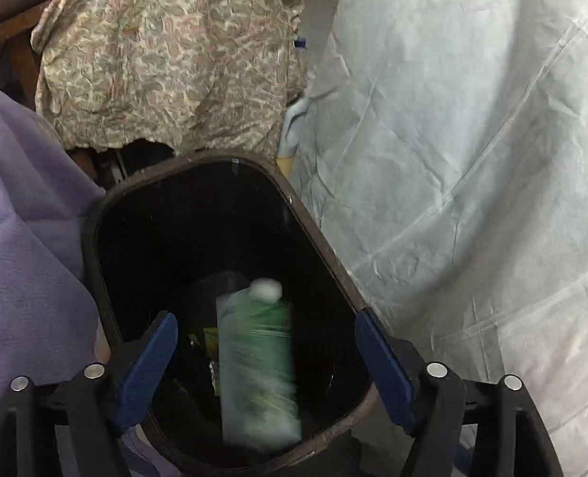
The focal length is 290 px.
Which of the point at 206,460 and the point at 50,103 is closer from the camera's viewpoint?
the point at 206,460

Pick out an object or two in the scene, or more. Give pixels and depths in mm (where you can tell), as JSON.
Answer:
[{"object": "white cap", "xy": [266, 290]}, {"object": "dark trash bin", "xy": [249, 234], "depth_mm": 405}, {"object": "white sheet", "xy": [477, 132], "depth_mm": 247}, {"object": "paisley cloth", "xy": [170, 38], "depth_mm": 403}]

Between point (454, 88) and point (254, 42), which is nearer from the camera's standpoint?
point (454, 88)

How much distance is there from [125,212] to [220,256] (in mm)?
214

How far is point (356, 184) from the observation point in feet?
1.361

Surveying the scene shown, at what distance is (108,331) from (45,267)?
118mm

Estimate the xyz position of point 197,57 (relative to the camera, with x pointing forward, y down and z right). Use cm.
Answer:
(45.1, -34.5, -17.6)

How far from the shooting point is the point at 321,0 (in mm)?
675

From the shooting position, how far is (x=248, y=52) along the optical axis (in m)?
0.513

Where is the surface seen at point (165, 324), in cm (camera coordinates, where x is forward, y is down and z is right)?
(9.3, 3.1, -4.5)

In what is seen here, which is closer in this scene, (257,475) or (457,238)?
(257,475)

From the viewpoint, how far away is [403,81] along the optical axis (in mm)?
283

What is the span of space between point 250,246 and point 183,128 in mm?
332

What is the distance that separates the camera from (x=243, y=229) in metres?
0.400

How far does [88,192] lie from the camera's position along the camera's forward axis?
230 mm

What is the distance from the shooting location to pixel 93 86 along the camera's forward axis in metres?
0.395

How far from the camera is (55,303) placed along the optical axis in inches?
3.65

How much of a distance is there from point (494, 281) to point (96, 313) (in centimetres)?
34.7
